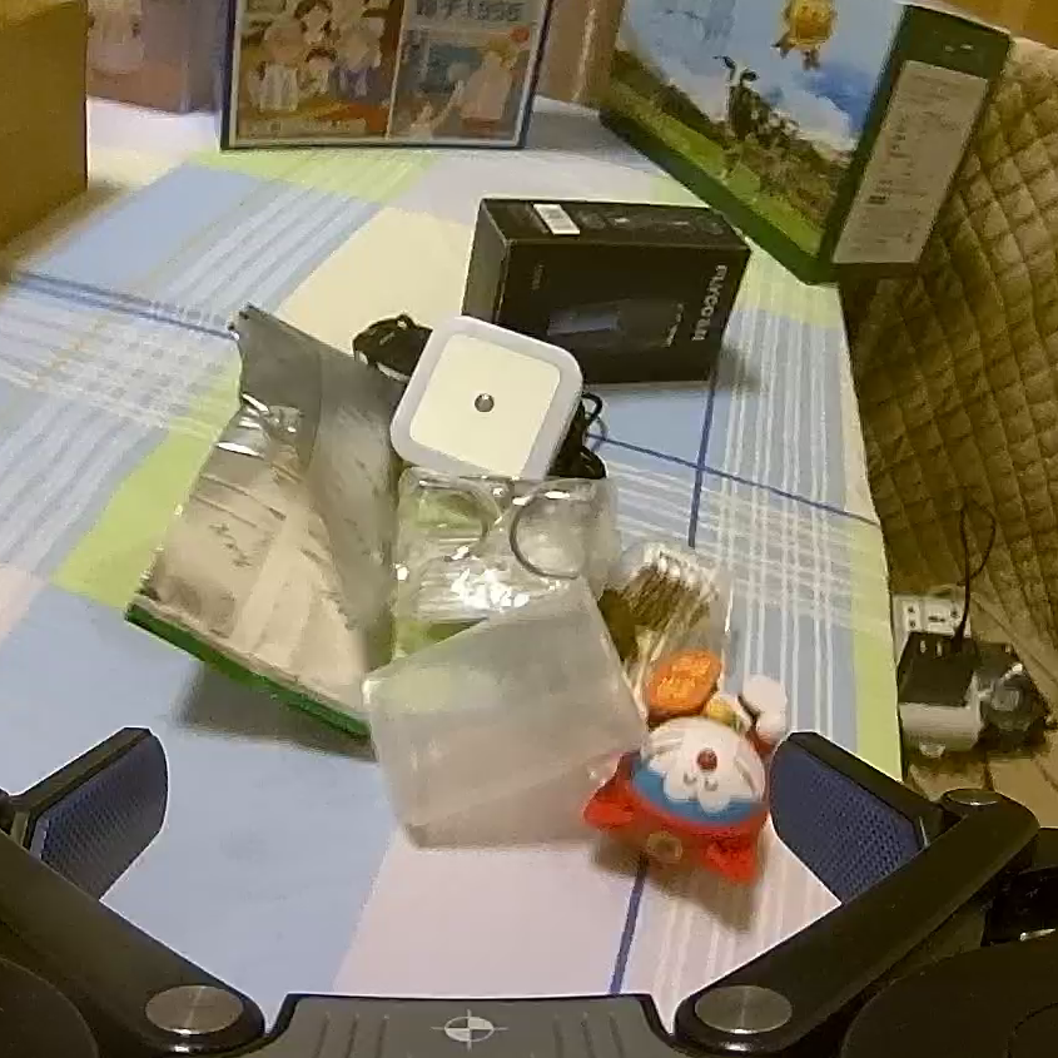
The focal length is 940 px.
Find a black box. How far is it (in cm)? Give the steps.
Position in the image: (632, 284)
Endpoints: (601, 382), (609, 203)
Apparent span = sqrt((609 - 601)^2 + (382 - 203)^2) = 179 px
Real span ≈ 8.7 cm
Depth = focal length * real span / apparent span = 940 * 8.7 / 179 = 45.7 cm
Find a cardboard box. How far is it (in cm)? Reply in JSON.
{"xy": [793, 82], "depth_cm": 54.1}
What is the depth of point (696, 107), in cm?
62.9
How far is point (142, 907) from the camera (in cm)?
23.4
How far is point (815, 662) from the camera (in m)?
0.343
